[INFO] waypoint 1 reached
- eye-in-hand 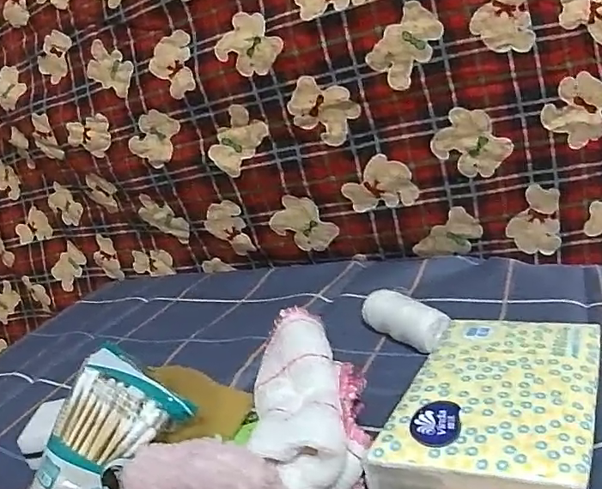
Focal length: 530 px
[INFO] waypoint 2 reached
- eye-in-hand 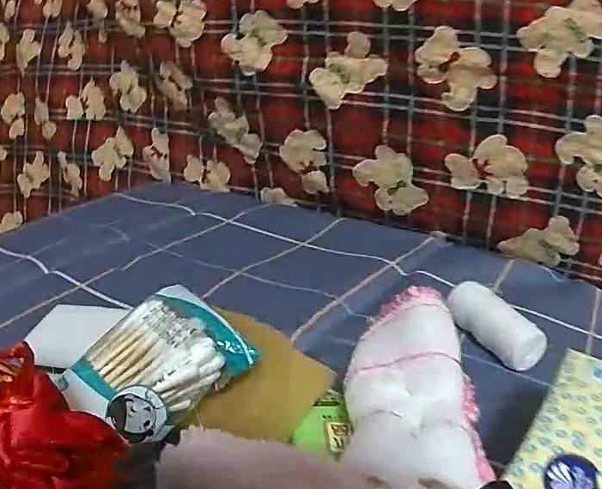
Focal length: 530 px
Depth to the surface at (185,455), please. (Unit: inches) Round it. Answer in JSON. {"answer_in": 6}
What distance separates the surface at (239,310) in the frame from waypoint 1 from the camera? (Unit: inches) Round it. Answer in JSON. {"answer_in": 20}
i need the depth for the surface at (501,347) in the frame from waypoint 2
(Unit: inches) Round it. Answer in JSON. {"answer_in": 12}
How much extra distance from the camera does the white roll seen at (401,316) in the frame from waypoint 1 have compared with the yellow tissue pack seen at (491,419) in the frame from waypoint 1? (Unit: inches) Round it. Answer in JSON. {"answer_in": 7}
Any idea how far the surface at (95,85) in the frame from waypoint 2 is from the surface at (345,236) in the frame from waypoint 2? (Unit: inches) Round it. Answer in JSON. {"answer_in": 18}
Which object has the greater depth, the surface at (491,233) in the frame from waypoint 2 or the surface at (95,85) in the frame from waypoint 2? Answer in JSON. {"answer": "surface at (95,85) in the frame from waypoint 2"}
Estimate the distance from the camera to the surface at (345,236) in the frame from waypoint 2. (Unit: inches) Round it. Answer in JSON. {"answer_in": 20}
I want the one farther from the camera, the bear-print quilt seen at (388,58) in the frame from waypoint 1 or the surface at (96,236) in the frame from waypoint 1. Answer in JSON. {"answer": "surface at (96,236) in the frame from waypoint 1"}
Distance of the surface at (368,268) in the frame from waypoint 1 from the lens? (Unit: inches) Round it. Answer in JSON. {"answer_in": 22}
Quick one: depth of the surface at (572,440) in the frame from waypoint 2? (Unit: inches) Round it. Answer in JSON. {"answer_in": 7}
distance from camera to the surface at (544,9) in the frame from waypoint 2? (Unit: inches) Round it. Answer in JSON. {"answer_in": 15}
